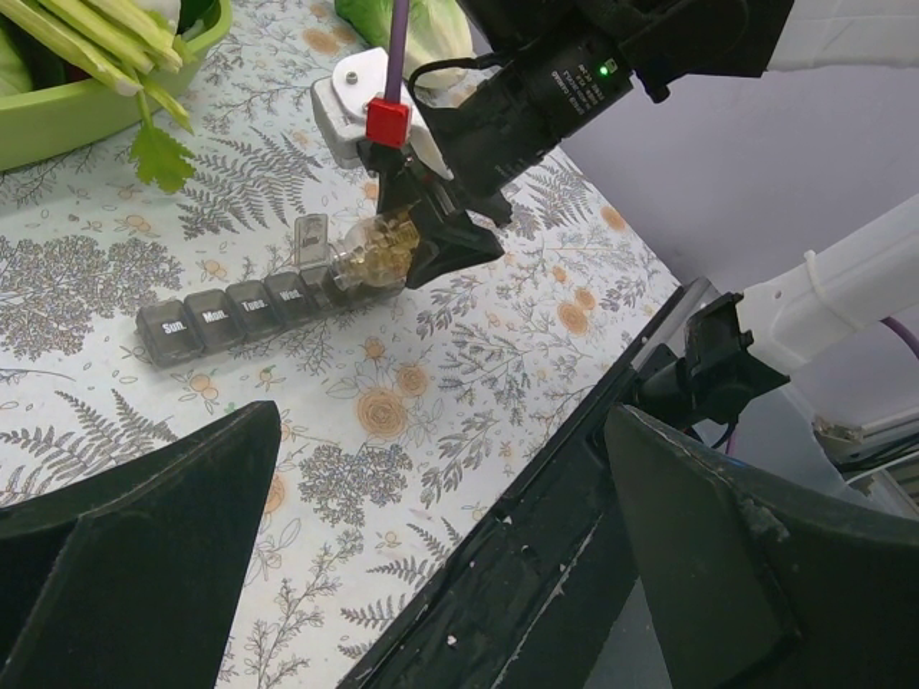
the green tray at pixel (46,122) left-right offset from the fingertips: 0.243 metres left
forward gap from the fingertips along the gripper's pointing direction to the green tray at pixel (46,122): 0.237 metres
